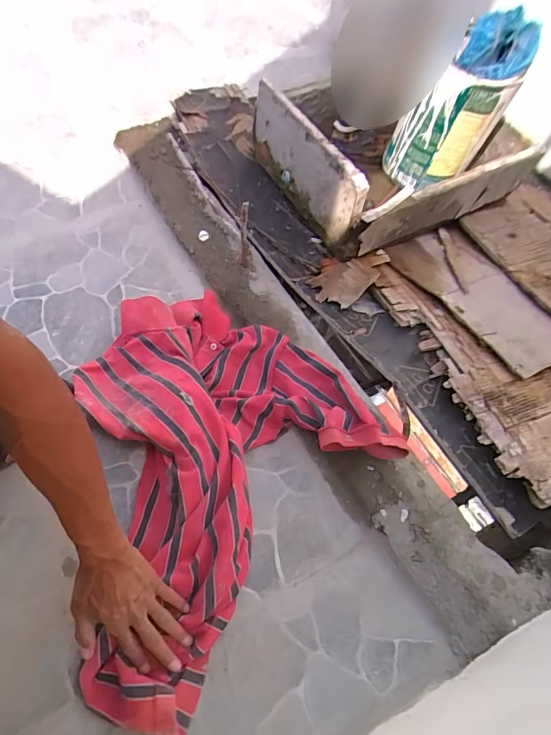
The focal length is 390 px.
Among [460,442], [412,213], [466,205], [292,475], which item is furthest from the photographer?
[466,205]

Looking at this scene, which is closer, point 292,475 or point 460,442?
point 292,475

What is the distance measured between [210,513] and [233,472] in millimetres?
63

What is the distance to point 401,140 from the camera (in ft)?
2.88

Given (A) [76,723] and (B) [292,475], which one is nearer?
(A) [76,723]

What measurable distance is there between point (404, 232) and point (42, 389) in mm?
783

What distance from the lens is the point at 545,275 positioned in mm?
890

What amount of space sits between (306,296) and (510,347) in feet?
1.20

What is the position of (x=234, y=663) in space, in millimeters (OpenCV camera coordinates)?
(-52, 381, 446)

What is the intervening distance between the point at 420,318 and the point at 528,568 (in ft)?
1.43

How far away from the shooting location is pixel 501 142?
0.99 m

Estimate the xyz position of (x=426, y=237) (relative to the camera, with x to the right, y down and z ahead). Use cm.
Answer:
(31.5, -26.4, 95.4)

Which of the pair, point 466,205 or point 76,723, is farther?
point 466,205

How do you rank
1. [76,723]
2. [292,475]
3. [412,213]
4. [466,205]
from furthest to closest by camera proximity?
[466,205] > [412,213] > [292,475] > [76,723]

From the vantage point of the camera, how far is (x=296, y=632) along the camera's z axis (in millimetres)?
472

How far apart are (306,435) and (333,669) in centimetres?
32.5

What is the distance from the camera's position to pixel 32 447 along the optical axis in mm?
297

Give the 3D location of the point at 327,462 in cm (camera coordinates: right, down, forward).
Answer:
(7.8, 15.2, 61.2)

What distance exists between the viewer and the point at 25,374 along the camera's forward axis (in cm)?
27.1

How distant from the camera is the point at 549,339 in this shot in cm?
79.0

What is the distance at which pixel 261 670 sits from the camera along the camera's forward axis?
1.451ft

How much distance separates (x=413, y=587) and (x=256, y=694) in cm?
24.7

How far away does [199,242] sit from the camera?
2.682 feet
